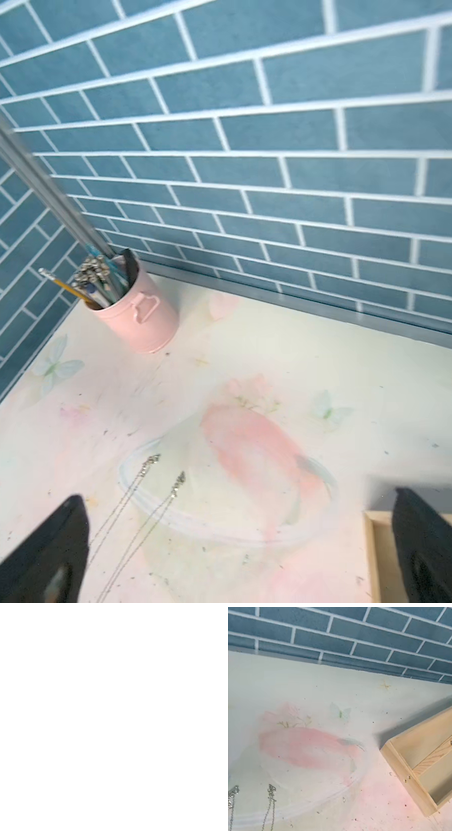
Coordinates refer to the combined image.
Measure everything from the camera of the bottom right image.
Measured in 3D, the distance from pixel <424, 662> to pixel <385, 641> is thirteen centimetres.
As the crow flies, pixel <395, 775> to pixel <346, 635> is twenty-eight centimetres.
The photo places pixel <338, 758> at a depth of forty-five centimetres.
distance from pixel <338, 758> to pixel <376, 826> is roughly thirteen centimetres
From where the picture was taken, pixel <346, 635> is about fifty-four centimetres away.
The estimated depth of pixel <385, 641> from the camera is fifty-seven centimetres.
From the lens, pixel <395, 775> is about forty-six centimetres away.
